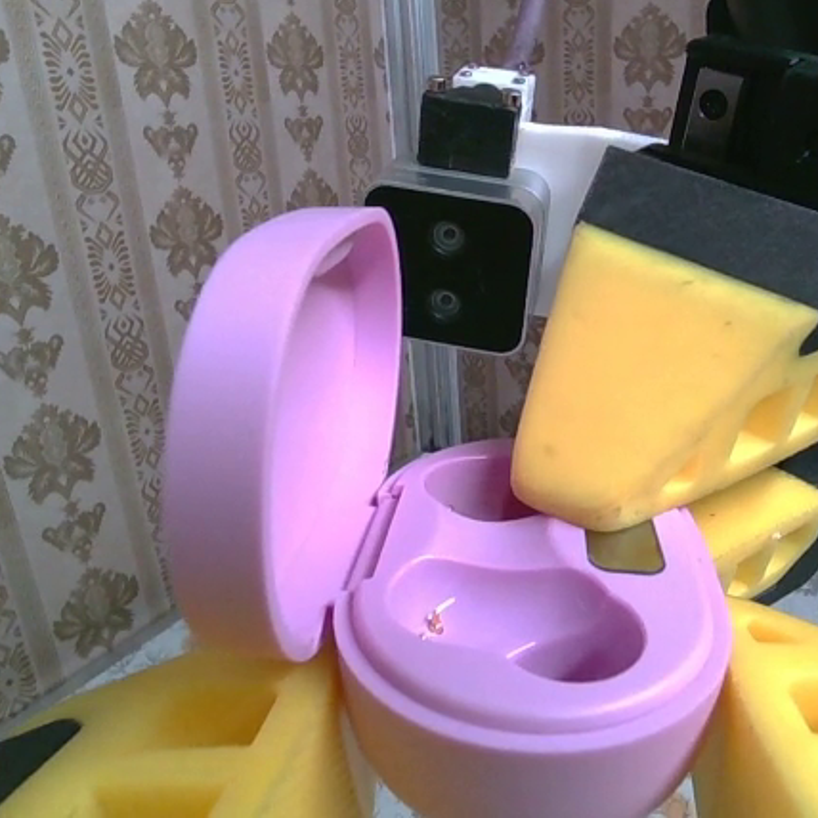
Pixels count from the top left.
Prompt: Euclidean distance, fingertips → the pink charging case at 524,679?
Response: 3.3 centimeters

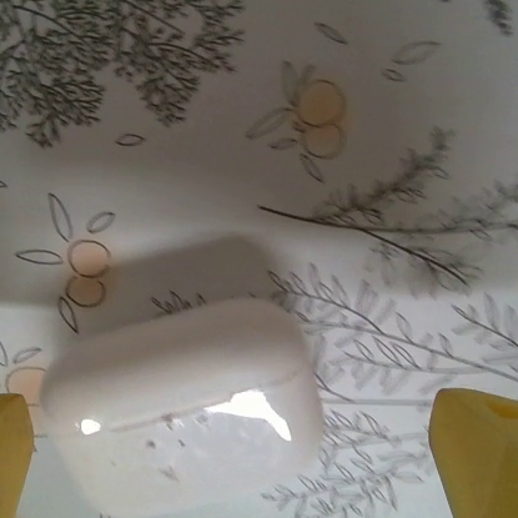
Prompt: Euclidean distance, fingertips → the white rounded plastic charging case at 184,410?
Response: 1.0 centimeters

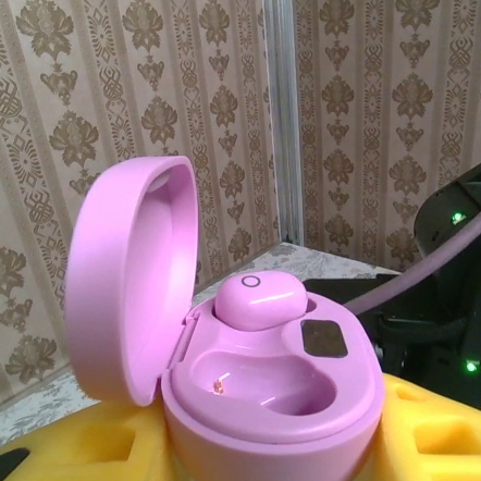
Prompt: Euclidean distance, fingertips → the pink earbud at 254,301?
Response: 2.3 centimeters

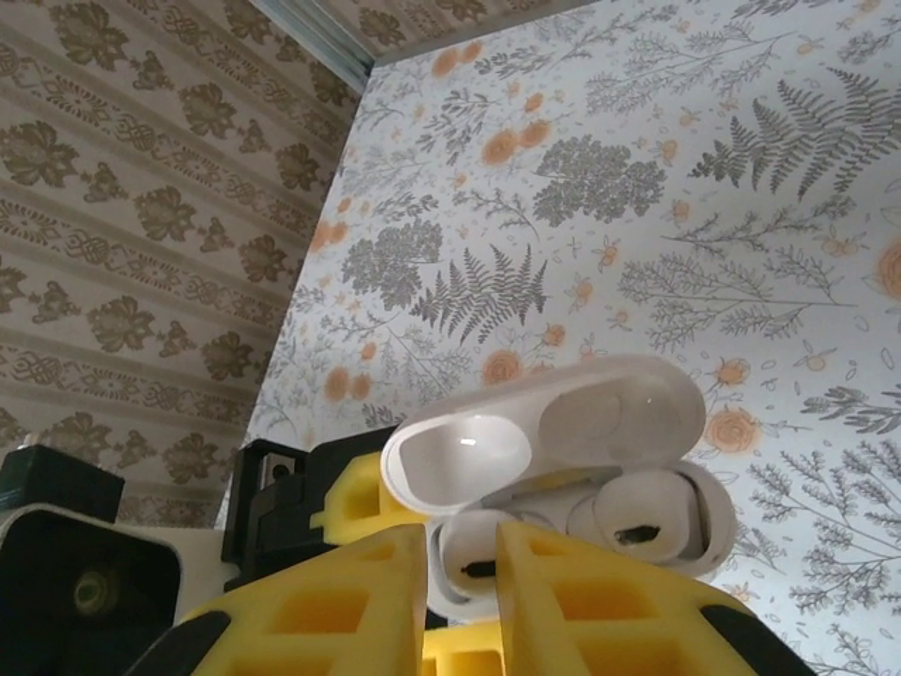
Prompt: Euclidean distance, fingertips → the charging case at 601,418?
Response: 3.3 centimeters

